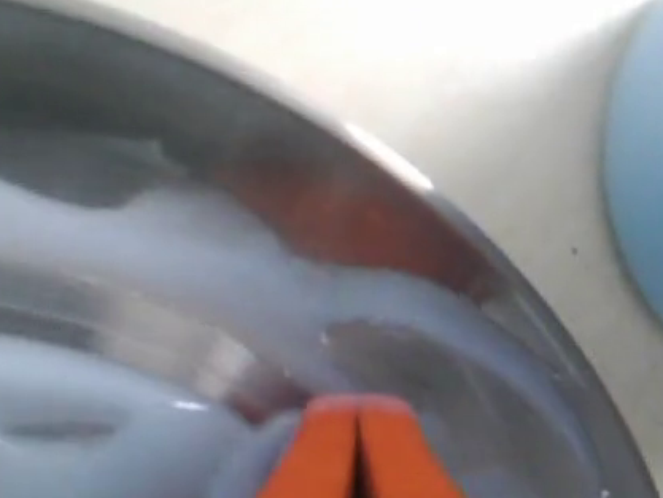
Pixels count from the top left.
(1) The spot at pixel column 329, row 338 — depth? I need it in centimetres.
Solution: Its depth is about 12.9 cm.
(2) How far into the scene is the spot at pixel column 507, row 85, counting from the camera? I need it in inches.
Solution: Roughly 5.7 in from the viewpoint.
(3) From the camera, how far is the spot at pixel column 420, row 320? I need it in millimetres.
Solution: The spot at pixel column 420, row 320 sits about 132 mm away.
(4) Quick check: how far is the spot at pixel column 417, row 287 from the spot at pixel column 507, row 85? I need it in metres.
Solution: Around 0.043 m, point to point.
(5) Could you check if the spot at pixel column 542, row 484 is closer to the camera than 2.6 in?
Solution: no
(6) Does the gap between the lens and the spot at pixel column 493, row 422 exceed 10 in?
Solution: no
